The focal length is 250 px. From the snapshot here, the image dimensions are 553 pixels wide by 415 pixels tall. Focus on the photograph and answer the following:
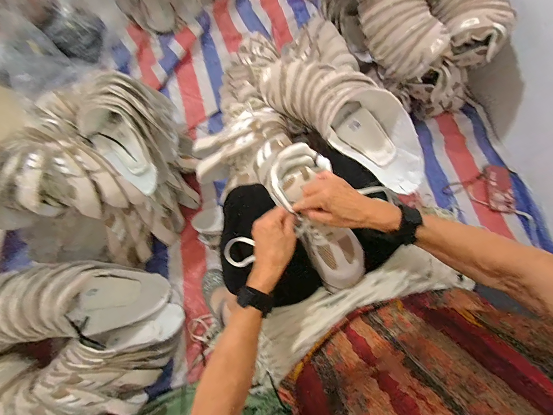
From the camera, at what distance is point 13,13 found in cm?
93.2

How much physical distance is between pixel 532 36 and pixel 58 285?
161.8 cm

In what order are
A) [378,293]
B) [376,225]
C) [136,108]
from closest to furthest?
[376,225] < [378,293] < [136,108]

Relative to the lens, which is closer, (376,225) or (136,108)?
(376,225)

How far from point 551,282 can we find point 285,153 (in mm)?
382

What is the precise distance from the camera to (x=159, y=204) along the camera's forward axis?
73.3 cm

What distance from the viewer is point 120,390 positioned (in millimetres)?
583

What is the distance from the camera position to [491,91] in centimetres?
82.2

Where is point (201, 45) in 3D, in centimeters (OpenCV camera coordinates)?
(-30.4, -65.7, 102.6)

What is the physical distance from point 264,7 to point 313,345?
1.315 m

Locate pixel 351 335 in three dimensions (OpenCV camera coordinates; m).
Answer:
(0.107, 0.182, 0.360)

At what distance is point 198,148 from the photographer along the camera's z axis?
61.2cm

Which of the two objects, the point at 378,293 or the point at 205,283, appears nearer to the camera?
the point at 378,293

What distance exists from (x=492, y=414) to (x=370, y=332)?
0.525 feet

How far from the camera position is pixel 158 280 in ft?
2.335

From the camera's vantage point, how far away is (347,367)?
0.335m

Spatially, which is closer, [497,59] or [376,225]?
[376,225]

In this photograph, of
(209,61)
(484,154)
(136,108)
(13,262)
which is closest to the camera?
(136,108)

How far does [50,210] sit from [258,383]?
0.640 metres

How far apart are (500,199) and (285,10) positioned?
3.635 feet

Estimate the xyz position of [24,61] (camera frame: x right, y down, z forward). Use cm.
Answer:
(-88.9, -51.4, 89.2)

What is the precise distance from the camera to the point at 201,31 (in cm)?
104.0

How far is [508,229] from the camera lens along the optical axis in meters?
0.757
